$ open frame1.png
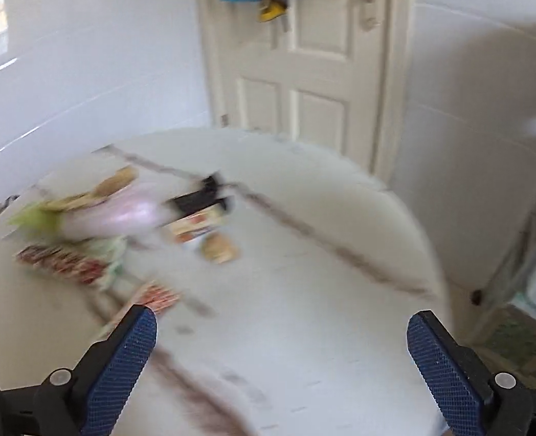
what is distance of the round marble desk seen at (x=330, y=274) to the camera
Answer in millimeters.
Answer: 244 millimeters
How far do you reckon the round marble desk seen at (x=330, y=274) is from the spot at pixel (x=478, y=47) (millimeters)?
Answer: 737 millimeters
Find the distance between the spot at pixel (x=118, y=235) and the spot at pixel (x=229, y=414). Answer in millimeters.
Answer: 189 millimeters
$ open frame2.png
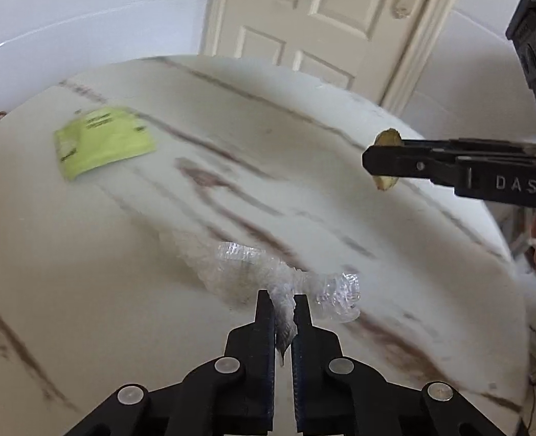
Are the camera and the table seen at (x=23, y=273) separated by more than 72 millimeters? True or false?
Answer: True
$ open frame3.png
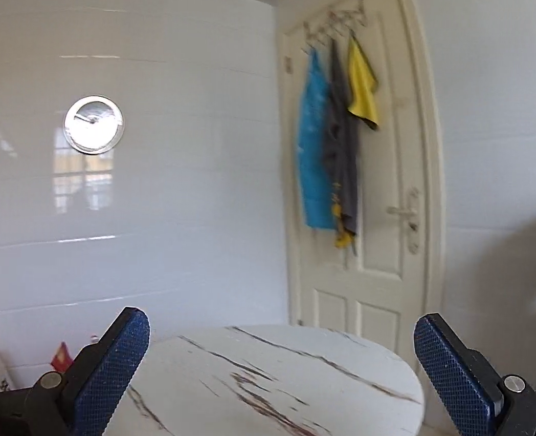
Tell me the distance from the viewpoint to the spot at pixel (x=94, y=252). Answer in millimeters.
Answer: 1345 millimeters
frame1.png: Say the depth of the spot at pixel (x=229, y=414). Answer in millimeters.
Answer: 169 millimeters
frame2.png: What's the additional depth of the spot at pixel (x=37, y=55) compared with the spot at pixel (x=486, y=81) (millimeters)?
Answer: 119 millimeters
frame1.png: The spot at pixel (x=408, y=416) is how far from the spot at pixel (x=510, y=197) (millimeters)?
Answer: 838 millimeters
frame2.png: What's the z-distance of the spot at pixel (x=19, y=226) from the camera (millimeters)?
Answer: 182 millimeters
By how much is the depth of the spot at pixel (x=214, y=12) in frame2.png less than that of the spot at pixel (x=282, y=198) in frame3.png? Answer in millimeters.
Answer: 707 millimeters
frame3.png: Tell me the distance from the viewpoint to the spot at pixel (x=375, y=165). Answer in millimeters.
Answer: 1325 millimeters
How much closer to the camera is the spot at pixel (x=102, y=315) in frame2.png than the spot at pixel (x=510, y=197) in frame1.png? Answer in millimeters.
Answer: 560 millimeters
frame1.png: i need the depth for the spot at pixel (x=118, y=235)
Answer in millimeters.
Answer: 280 millimeters
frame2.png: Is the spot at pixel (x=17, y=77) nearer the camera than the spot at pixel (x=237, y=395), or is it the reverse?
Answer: The spot at pixel (x=237, y=395)
